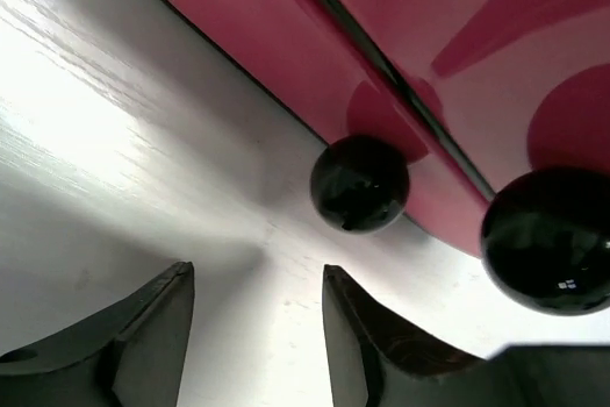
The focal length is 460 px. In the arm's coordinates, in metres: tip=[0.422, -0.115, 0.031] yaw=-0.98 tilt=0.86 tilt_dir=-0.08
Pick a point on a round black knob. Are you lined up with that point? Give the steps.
Round black knob: pixel (566, 230)
Where the gripper would land, going straight down: (229, 260)
Error right in the picture ≈ 0.023 m
Error up in the picture ≈ 0.028 m
Picture right, in the arm's axes = (cos(yaw), sin(yaw)) = (cos(-0.98), sin(-0.98)) = (0.557, -0.830)
Picture up, in the arm's axes = (-sin(yaw), cos(yaw)) = (0.830, 0.557)
Move = error right × picture right + error up × picture up = 0.023 × (0.557, -0.830) + 0.028 × (0.830, 0.557) = (0.036, -0.003) m
Goal = tip + move = (0.422, -0.115) + (0.036, -0.003) = (0.458, -0.118) m
Length of the move = √(0.036² + (-0.003)²) = 0.036 m
Lined up (within 0.02 m)? 0.036 ≥ 0.02, so no
